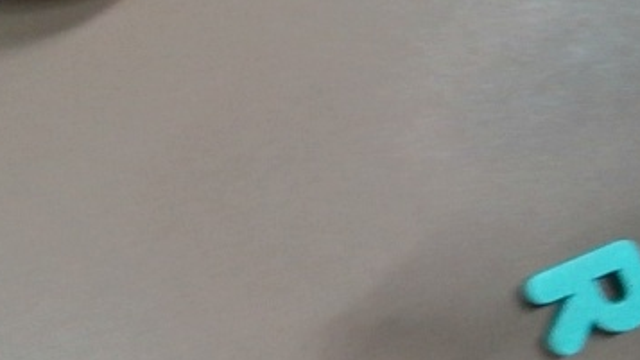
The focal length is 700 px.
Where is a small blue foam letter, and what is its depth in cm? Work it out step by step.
Location: (570, 283)
Edge pixels: (577, 256), (608, 332)
Apparent size = sqrt((608 - 577)**2 + (332 - 256)**2) = 82 px
Physical size ~ 2.4 cm
Distance from the camera = focal length * physical size / apparent size = 700 * 2.4 / 82 = 20.5 cm
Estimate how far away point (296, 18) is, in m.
0.227
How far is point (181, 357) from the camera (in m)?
0.221
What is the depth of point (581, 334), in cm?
20.3
